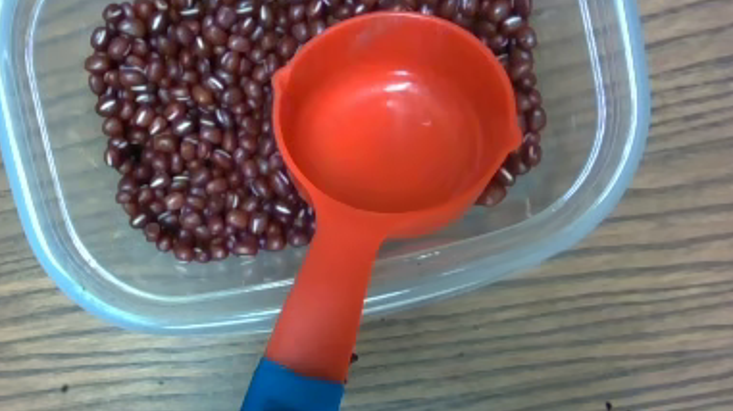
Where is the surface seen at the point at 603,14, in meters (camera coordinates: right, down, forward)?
(0.056, -0.046, 0.158)

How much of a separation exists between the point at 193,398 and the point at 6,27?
0.475 ft

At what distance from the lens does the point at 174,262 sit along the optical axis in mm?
225

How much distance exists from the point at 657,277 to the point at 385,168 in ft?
0.374

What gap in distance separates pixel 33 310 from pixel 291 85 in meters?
0.138

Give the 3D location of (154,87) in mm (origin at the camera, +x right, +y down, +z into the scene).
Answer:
(-66, -37, 190)

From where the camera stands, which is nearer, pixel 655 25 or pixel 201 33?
pixel 201 33

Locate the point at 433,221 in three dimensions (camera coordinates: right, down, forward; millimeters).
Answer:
(16, 4, 160)

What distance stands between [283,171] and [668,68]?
138mm

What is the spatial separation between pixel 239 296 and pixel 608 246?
0.137 meters

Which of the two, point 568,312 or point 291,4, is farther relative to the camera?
point 568,312

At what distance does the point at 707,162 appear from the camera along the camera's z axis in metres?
0.231

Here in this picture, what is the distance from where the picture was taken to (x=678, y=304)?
23.3cm

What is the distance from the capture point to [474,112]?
0.183m

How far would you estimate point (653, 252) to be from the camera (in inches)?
9.14

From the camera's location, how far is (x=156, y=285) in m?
0.225

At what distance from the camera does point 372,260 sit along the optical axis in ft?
0.505

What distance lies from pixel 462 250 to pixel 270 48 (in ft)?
0.278

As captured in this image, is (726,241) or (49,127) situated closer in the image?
(49,127)

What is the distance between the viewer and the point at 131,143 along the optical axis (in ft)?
0.629

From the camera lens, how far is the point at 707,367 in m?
0.235

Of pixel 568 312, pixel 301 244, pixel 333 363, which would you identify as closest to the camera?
pixel 333 363

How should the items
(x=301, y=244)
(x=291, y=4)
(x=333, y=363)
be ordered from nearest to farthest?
1. (x=333, y=363)
2. (x=291, y=4)
3. (x=301, y=244)
